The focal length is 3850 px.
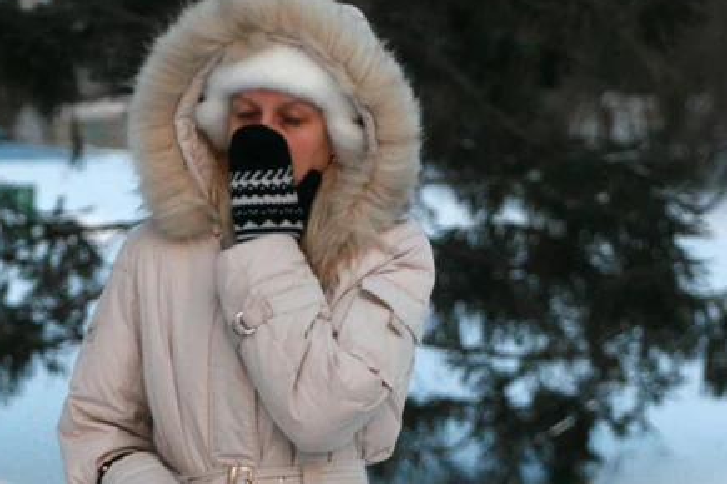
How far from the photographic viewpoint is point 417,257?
6.21 m

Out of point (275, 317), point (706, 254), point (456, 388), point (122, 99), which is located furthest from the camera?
point (706, 254)

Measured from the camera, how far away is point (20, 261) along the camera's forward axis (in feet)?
65.0

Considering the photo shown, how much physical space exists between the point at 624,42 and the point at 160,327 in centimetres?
1384

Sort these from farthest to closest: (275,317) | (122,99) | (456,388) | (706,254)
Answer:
(706,254), (456,388), (122,99), (275,317)

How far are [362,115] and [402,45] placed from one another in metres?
13.1

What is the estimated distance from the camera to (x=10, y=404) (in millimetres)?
21575

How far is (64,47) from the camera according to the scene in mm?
19057

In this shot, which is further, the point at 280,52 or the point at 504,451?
the point at 504,451

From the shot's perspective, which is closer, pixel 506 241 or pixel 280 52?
pixel 280 52

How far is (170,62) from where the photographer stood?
645 cm

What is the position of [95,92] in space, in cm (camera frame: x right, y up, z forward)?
(-147, 82, 2107)

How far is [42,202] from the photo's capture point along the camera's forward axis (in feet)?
109

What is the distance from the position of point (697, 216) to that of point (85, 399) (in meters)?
12.9

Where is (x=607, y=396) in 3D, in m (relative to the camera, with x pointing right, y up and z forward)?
(1.27, -0.80, 20.14)

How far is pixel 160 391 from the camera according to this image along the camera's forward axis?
6.11m

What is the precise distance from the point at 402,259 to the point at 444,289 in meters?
14.0

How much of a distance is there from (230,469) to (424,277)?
0.49 metres

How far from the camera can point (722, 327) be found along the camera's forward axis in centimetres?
1936

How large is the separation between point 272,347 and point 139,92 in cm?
91

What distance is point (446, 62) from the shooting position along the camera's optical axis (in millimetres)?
19436

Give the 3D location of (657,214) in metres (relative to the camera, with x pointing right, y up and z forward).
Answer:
(1.42, 0.13, 18.68)

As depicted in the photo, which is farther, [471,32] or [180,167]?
[471,32]
